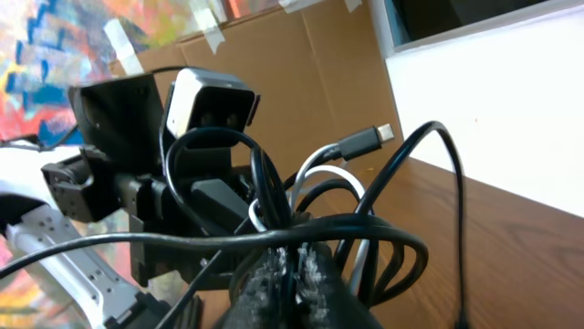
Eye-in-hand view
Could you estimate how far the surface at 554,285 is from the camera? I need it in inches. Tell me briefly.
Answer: The surface at 554,285 is at a depth of 16.9 in.
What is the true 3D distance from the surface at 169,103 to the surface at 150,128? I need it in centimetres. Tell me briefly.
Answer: The real-world distance between the surface at 169,103 and the surface at 150,128 is approximately 5.1 cm.
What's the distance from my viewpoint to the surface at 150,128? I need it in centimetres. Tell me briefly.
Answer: The surface at 150,128 has a depth from the camera of 22.4 cm.
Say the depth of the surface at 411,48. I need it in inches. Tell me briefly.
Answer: In camera coordinates, the surface at 411,48 has a depth of 33.4 in.
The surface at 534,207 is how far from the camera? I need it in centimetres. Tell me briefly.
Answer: The surface at 534,207 has a depth from the camera of 59.6 cm.
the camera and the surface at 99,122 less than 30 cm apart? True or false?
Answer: True
